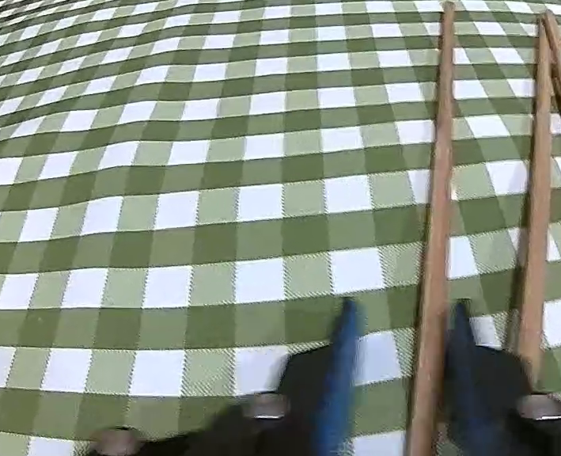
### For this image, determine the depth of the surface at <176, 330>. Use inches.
Close to 5.4in.

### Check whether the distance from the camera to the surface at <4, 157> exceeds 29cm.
nope

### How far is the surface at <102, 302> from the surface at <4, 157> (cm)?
approx 10.1cm

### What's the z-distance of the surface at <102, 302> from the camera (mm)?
About 144mm from the camera.

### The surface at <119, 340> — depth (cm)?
13.6cm, roughly.

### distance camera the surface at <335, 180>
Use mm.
Its depth is about 165mm.

